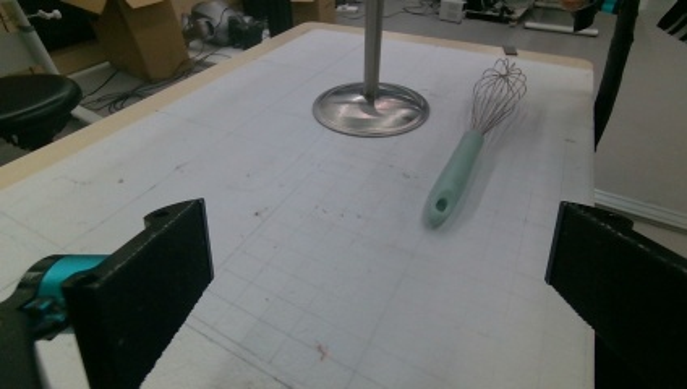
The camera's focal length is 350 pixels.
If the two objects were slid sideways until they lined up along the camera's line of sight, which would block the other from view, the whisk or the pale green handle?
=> the pale green handle
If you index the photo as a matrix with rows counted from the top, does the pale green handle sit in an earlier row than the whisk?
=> no
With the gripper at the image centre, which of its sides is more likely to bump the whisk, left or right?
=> right
